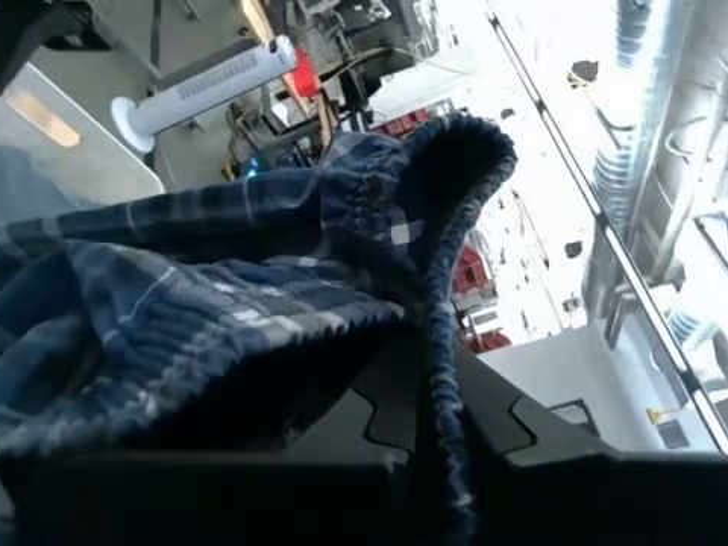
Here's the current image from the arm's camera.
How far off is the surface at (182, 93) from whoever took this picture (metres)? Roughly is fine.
2.39
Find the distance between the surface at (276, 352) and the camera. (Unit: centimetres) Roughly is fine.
10
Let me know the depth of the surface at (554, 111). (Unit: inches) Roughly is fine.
167
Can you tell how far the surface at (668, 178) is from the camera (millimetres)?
3727
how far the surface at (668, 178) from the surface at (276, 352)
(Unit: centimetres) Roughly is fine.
437
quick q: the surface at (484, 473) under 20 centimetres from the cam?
Yes.
